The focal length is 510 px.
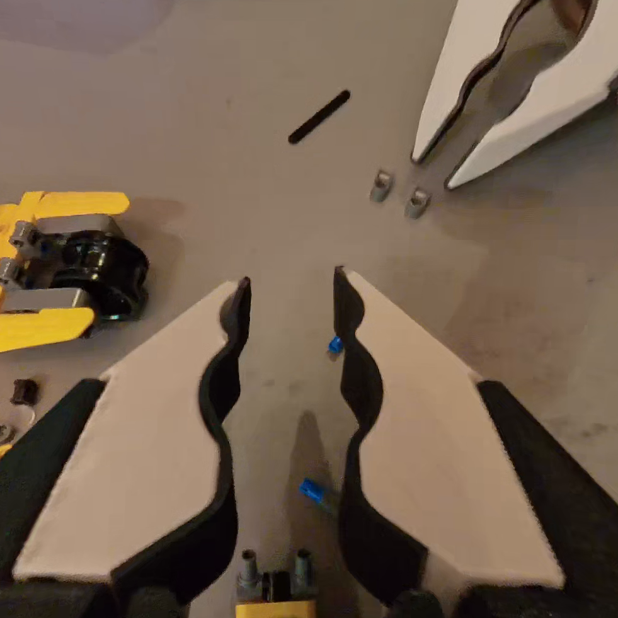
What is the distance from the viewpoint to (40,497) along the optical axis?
70 millimetres

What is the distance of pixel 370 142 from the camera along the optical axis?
255mm

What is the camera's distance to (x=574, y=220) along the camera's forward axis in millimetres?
243

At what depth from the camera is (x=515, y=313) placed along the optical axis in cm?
21.5

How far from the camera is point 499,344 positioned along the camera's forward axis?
0.206 m

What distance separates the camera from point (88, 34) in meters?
0.274

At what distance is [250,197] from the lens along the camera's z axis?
0.230 m

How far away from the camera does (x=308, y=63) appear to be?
11.02 inches

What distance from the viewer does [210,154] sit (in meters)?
0.241
